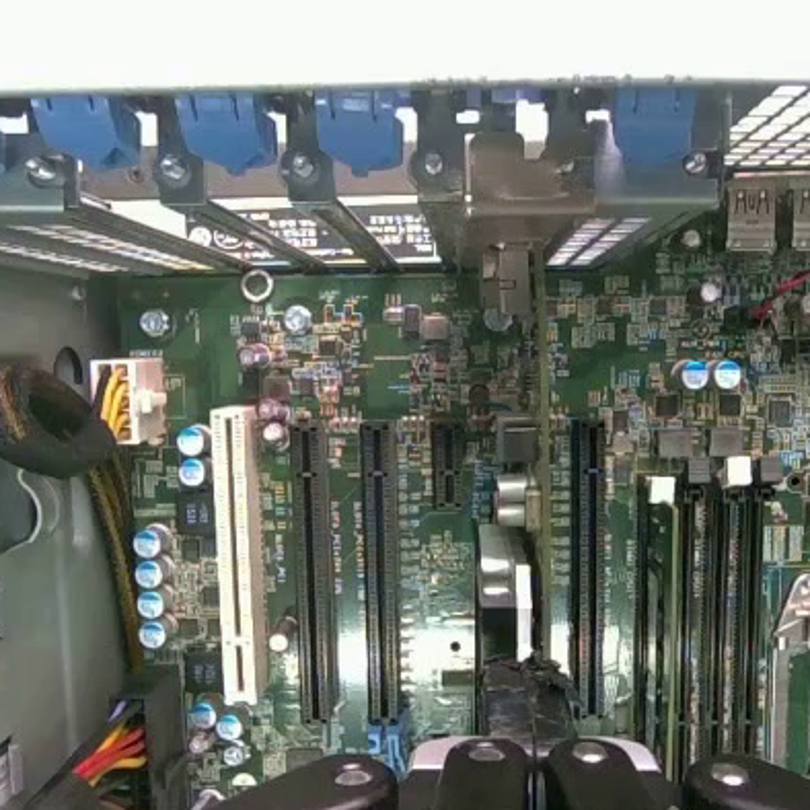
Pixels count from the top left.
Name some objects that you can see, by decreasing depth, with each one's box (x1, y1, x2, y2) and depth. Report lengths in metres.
black memory slot: [728, 489, 763, 754], 0.247 m
black memory slot: [693, 487, 730, 759], 0.239 m
black expansion slot: [430, 419, 467, 510], 0.237 m
blue capacitor: [138, 613, 177, 650], 0.235 m
black expansion slot: [290, 424, 337, 722], 0.235 m
black memory slot: [569, 419, 604, 715], 0.234 m
black memory slot: [360, 421, 401, 724], 0.233 m
blue capacitor: [179, 458, 210, 489], 0.232 m
blue capacitor: [711, 360, 742, 393], 0.228 m
white expansion slot: [210, 407, 267, 705], 0.227 m
white power connector: [90, 358, 167, 446], 0.218 m
blue plastic latch: [31, 95, 140, 171], 0.115 m
blue plastic latch: [315, 90, 409, 175], 0.114 m
blue plastic latch: [175, 93, 278, 175], 0.114 m
blue plastic latch: [611, 88, 695, 167], 0.114 m

